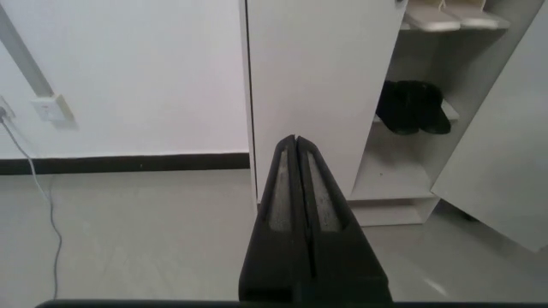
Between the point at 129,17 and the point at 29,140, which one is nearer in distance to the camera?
the point at 129,17

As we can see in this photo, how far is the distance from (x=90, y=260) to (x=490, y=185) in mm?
973

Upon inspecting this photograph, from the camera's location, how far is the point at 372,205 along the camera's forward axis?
81.1cm

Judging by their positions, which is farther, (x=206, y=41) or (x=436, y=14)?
(x=206, y=41)

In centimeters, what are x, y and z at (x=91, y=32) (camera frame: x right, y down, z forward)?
(-42.4, -29.0, 65.2)

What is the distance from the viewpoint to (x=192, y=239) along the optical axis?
0.766 metres

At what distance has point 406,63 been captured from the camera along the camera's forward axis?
2.436 feet

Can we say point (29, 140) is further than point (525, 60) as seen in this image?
Yes

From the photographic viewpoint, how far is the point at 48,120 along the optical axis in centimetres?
77.6

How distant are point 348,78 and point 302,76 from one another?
0.078 m

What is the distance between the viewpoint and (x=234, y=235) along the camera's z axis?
0.773m

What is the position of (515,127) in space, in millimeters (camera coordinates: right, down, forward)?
(449, -56, 519)

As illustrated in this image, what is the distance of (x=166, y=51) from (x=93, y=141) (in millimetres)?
396

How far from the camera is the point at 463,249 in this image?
0.754m

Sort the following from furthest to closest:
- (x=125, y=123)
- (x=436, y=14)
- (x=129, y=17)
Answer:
1. (x=125, y=123)
2. (x=129, y=17)
3. (x=436, y=14)

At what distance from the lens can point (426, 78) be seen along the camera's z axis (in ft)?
2.472

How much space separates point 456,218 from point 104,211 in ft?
3.397

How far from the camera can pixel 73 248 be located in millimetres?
753

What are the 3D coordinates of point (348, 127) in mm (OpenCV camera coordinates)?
(145, -56, 541)

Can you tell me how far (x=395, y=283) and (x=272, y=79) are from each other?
0.573m

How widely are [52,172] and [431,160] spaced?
3.791 feet

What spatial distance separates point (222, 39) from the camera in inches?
26.54

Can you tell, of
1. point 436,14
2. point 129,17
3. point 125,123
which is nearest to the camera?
point 436,14
